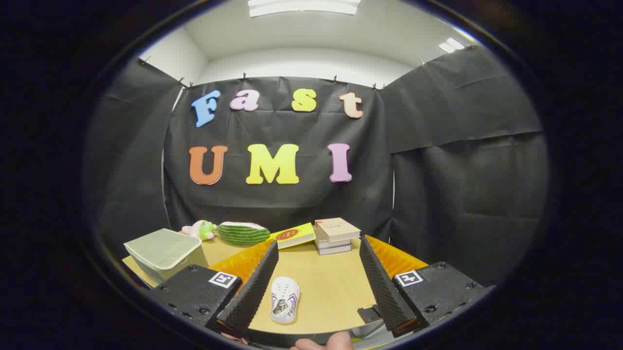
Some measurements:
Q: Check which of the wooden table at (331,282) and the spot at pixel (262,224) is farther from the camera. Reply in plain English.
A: That's the spot at pixel (262,224).
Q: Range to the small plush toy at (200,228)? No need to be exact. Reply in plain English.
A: Around 0.65 metres.
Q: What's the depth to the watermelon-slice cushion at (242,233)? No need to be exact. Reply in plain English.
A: It's roughly 0.69 metres from the lens.
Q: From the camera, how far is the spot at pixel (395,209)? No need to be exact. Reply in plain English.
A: 1.04 metres.
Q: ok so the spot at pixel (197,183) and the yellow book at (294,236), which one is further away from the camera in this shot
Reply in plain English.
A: The spot at pixel (197,183) is further.
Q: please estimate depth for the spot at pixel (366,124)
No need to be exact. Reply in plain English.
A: Its depth is about 1.07 metres.
